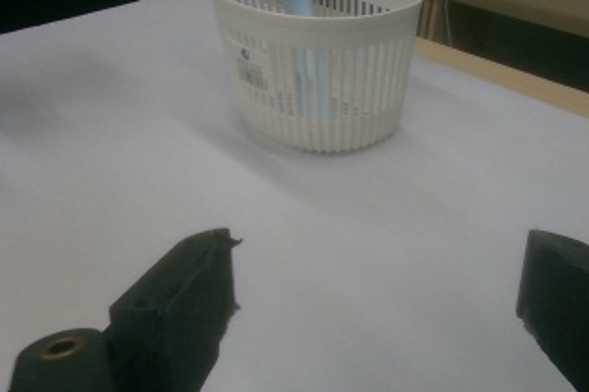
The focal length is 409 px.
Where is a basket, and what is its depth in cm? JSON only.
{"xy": [318, 70], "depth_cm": 26.1}
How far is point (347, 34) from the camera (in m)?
0.243
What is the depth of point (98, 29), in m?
0.482
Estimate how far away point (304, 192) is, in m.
0.286
